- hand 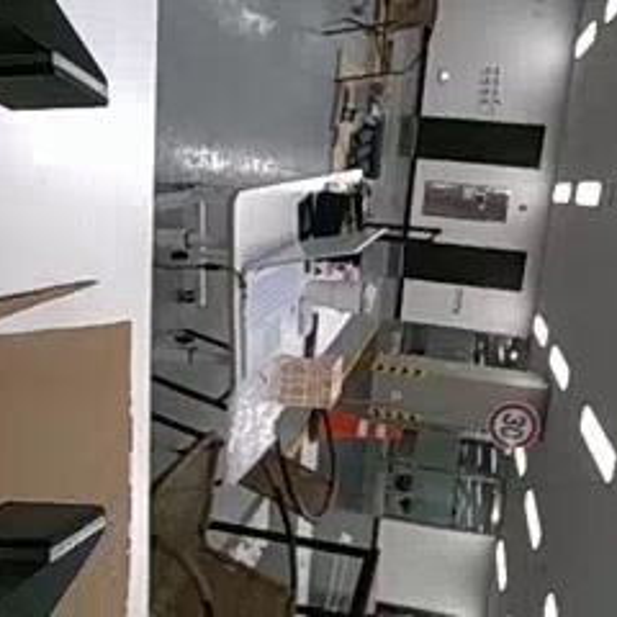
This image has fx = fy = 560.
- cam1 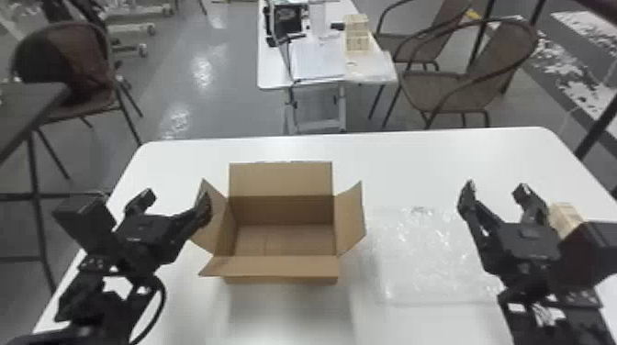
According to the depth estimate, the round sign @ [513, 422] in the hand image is 16.2 ft from the camera.
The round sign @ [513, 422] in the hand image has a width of 1.4 ft.
